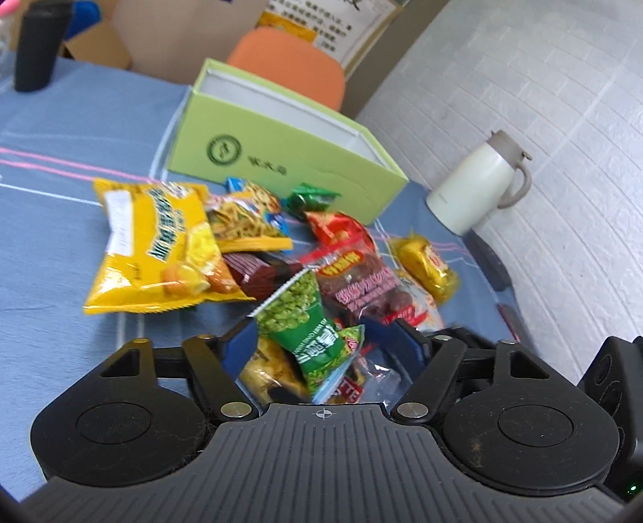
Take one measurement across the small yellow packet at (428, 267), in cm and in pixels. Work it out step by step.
Actual span ≈ 11.0 cm
Endpoints: (398, 237), (454, 294)
Span in pixels = √((454 − 398)² + (294 − 237)²) = 80 px
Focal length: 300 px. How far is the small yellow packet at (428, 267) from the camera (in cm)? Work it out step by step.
Depth = focal length × actual span ÷ span in pixels = 300 × 11.0 ÷ 80 = 41.2 cm
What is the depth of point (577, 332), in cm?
45.0
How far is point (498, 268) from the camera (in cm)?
59.9
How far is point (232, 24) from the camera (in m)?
0.62
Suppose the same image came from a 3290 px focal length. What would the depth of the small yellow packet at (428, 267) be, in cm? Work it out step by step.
Depth = focal length × actual span ÷ span in pixels = 3290 × 11.0 ÷ 80 = 452.4 cm
